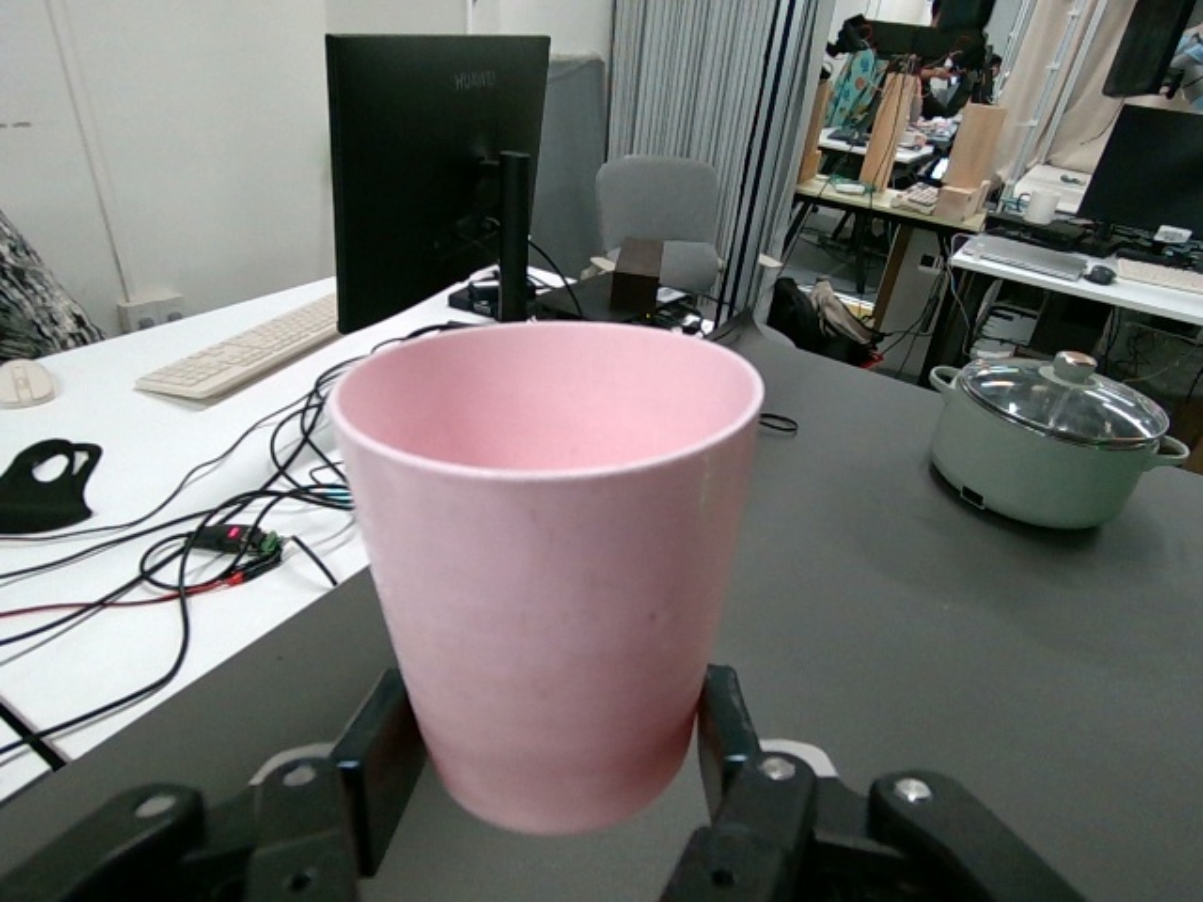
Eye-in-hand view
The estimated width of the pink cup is 5.2 cm.
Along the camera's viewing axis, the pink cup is 8.7 cm out.
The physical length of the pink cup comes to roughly 9.4 cm.
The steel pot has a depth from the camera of 84.0 cm.
